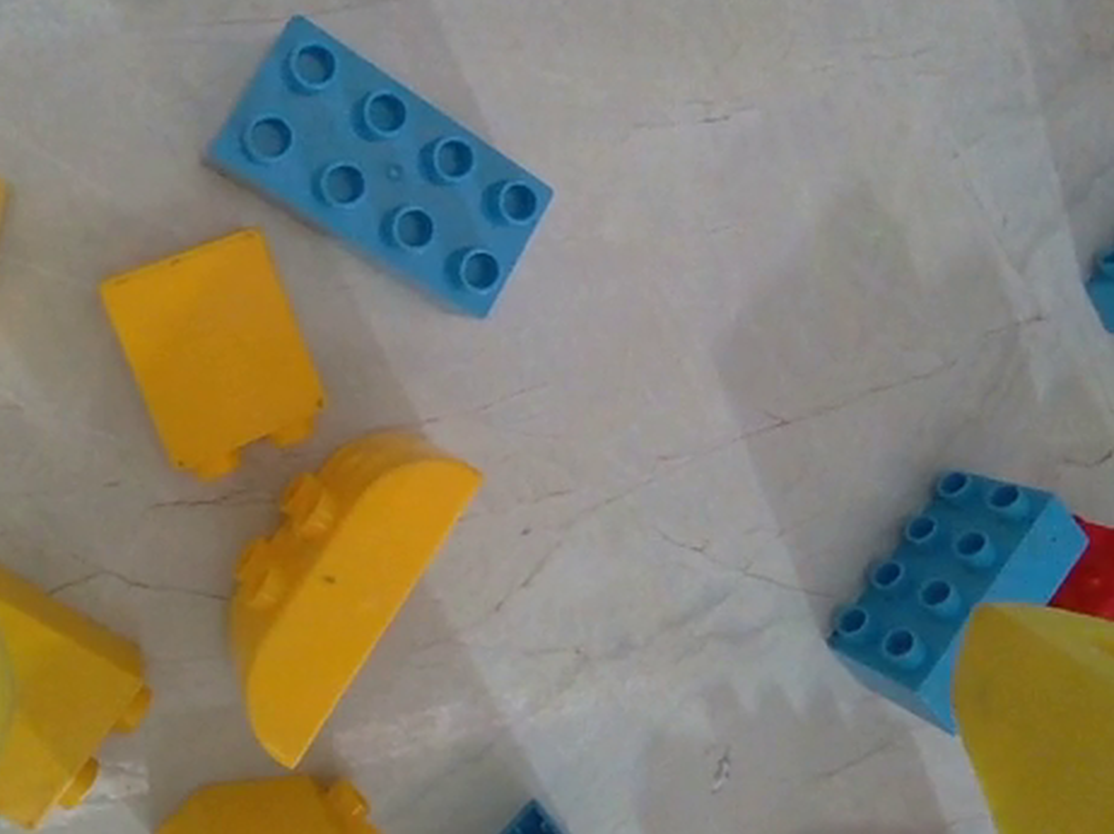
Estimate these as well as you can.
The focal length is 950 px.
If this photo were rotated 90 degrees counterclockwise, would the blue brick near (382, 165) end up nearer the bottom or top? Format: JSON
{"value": "bottom"}
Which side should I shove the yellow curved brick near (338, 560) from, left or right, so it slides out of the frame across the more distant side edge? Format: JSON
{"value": "left"}
